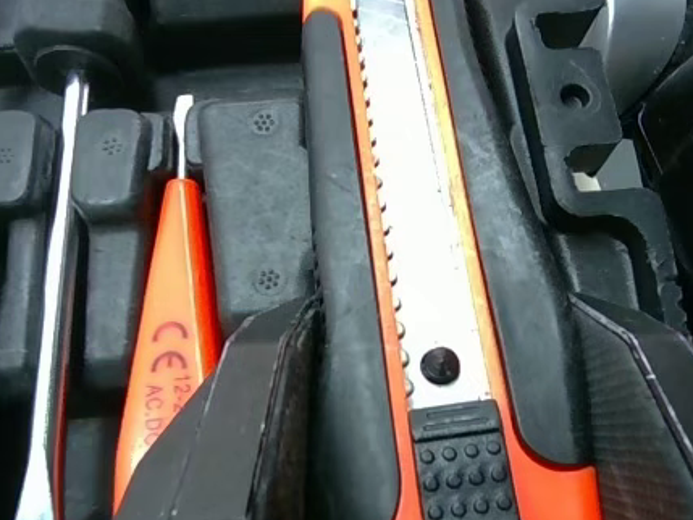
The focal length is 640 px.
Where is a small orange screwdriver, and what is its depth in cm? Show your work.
Location: (178, 339)
Opposite edges: (143, 302), (215, 314)
Size in pixels = √((215 − 143)² + (314 − 302)²) = 73 px
True size ≈ 1.1 cm
Depth = focal length × true size ÷ size in pixels = 640 × 1.1 ÷ 73 = 9.6 cm
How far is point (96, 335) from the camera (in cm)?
10.0
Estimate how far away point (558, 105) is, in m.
0.117
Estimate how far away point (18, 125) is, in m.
0.111
